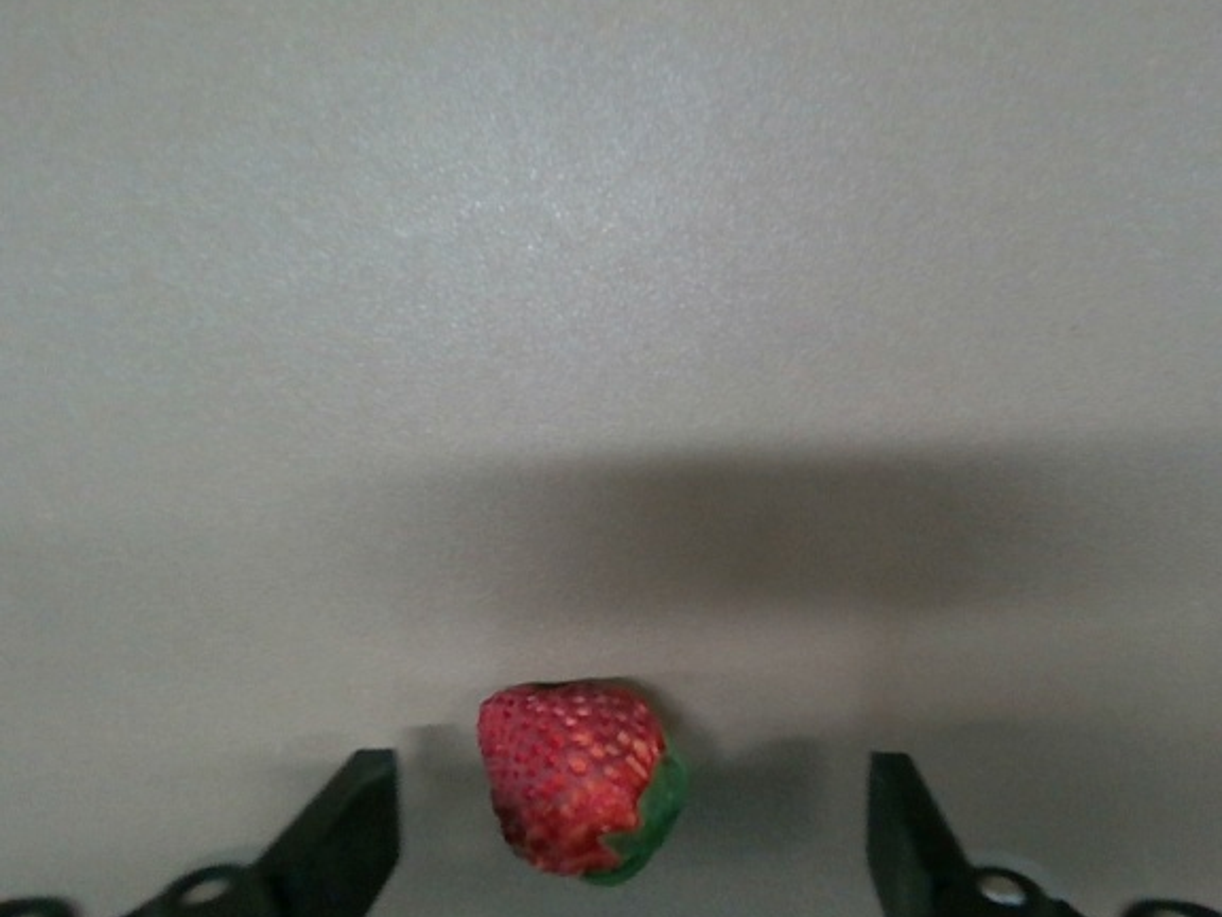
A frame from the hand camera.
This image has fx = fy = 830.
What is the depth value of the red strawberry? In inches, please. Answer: 5 inches
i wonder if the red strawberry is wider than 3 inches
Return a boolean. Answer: false
